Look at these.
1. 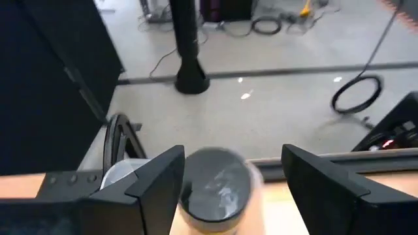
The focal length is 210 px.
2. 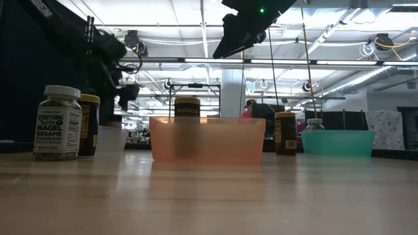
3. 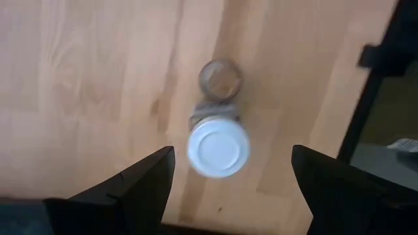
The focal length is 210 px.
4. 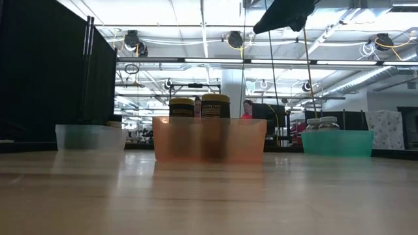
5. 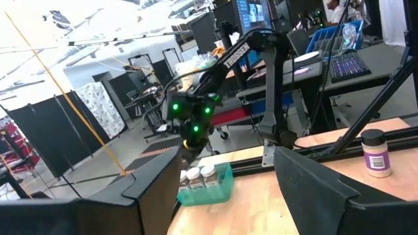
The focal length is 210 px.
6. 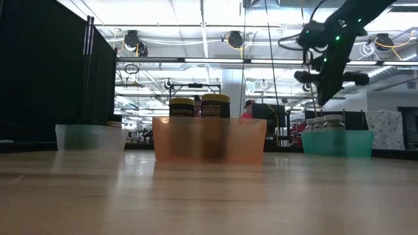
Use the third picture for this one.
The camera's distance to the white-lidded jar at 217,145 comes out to 15 cm.
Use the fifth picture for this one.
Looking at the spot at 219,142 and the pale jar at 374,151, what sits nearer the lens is the pale jar at 374,151.
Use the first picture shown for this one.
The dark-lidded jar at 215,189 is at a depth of 14 cm.
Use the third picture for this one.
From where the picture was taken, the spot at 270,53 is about 24 cm away.
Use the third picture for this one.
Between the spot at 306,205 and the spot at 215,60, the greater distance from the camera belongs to the spot at 306,205.
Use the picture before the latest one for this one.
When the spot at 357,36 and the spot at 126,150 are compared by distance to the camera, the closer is the spot at 357,36.
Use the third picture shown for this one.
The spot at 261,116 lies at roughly 26 cm from the camera.
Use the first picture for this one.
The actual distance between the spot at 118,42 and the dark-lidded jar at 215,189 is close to 214 cm.
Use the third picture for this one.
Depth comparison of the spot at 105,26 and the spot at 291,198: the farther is the spot at 291,198.
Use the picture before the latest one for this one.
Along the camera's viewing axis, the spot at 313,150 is 68 cm out.
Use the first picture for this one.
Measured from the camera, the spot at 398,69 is 159 cm away.
